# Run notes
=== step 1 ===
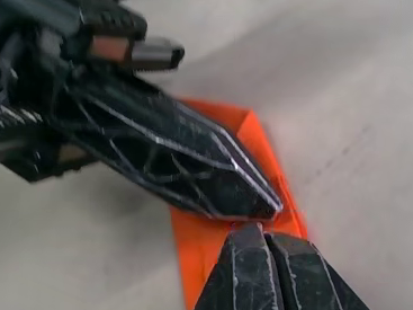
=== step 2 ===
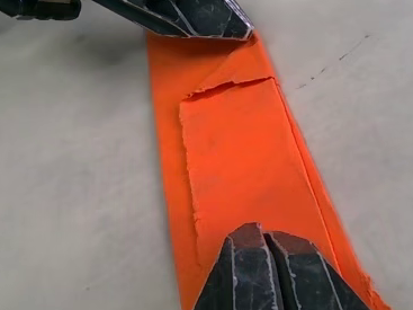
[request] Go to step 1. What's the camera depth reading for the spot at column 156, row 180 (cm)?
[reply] 12.0 centimeters
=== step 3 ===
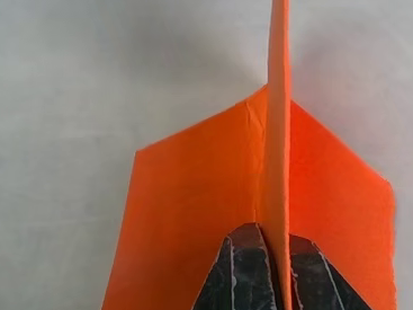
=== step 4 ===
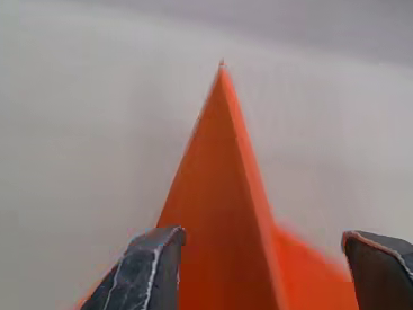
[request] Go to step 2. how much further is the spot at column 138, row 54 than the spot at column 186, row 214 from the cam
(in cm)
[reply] 5.7 centimeters
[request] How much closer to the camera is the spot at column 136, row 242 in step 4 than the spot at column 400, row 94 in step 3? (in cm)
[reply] 4.9 centimeters
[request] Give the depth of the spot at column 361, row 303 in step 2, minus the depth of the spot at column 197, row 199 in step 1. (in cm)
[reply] -5.0 centimeters
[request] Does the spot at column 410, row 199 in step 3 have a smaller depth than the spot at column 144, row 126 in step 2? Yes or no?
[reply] yes
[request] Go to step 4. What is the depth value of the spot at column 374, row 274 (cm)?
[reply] 8.0 centimeters
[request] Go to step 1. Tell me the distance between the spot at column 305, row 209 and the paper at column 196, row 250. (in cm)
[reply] 3.4 centimeters
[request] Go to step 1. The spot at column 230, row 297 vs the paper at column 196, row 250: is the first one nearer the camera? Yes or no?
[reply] yes
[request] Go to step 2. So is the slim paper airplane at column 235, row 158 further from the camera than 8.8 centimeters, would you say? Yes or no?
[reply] yes
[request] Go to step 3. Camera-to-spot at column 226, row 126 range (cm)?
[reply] 12.9 centimeters
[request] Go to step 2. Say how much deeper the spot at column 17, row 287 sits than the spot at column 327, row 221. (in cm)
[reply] 2.3 centimeters
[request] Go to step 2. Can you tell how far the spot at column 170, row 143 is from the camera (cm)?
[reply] 13.4 centimeters
